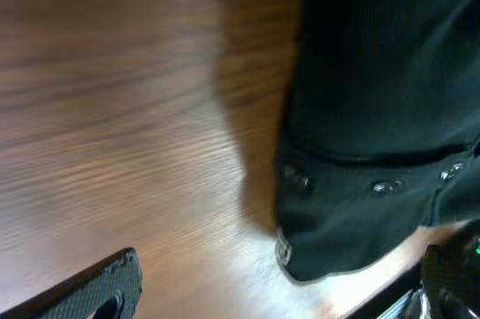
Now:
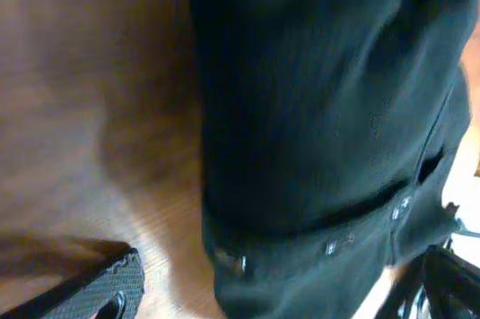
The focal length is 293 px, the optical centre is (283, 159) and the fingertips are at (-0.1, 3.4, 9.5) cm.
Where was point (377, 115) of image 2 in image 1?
[445, 79]
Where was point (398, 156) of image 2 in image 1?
[458, 122]
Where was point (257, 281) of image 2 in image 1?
[313, 198]
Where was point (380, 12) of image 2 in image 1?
out of view
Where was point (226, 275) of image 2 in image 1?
[289, 188]
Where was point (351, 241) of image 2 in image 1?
[397, 187]
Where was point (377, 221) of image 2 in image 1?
[424, 176]
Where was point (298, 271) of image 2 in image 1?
[346, 200]
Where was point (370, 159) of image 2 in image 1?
[430, 118]
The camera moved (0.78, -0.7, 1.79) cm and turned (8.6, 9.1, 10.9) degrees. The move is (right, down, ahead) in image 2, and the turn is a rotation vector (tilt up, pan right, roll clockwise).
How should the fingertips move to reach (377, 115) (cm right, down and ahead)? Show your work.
Same point in image 1: (445, 79)
Lens distortion: too large to triangulate
Depth ≈ 9.7 cm
Right of the camera = (x − centre x) × depth ÷ focal length = (377 − 283) × 9.7 ÷ 293 = 3.1 cm
Down from the camera = (y − centre y) × depth ÷ focal length = (115 − 159) × 9.7 ÷ 293 = -1.5 cm
From the fingertips = (right, down, depth) − fingertips = (3.1, -1.5, 9.7) − (-0.1, 3.4, 9.5) = (3.2, -4.9, 0.2) cm
Between the fingers? no
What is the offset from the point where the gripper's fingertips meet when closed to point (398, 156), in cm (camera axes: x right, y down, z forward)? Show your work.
Same point in image 1: (458, 122)
Lens distortion: small, but there's too little parallax to triangulate reliably
Depth ≈ 11.1 cm
Right of the camera = (x − centre x) × depth ÷ focal length = (398 − 283) × 11.1 ÷ 293 = 4.4 cm
Down from the camera = (y − centre y) × depth ÷ focal length = (156 − 159) × 11.1 ÷ 293 = -0.1 cm
From the fingertips = (right, down, depth) − fingertips = (4.4, -0.1, 11.1) − (-0.1, 3.4, 9.5) = (4.5, -3.5, 1.6) cm
Between the fingers? no
